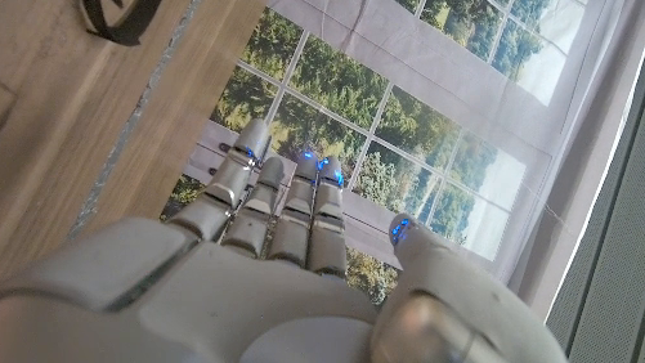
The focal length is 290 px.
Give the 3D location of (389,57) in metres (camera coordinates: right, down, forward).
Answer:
(0.140, -0.237, 0.602)

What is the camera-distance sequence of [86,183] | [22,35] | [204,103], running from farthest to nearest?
[204,103] → [86,183] → [22,35]

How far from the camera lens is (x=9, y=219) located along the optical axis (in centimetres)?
17.4

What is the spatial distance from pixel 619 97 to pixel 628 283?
0.736m

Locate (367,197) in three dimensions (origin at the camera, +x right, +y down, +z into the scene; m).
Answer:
(0.094, 0.031, 0.590)

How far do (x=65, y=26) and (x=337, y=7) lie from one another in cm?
52.1

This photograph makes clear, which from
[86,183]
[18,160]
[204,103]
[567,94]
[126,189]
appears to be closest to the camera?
[18,160]

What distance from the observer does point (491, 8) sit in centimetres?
65.3

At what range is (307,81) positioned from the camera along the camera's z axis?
1.856ft

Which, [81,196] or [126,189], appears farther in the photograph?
[126,189]

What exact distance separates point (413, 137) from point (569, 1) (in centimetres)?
51.8

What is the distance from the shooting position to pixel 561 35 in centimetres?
69.1

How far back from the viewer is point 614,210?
114.2cm

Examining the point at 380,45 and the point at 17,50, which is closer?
the point at 17,50

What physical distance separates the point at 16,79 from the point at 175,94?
0.193 metres

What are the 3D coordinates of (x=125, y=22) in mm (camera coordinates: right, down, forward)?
(-127, -95, 194)

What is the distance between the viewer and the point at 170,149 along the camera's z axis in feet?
1.298

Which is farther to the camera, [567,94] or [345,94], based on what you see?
[567,94]

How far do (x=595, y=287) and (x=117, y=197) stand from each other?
1.548 meters

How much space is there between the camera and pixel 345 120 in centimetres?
58.2

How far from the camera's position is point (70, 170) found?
0.208 metres

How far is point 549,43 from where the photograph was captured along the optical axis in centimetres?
68.3

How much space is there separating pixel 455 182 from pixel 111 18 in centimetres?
62.6
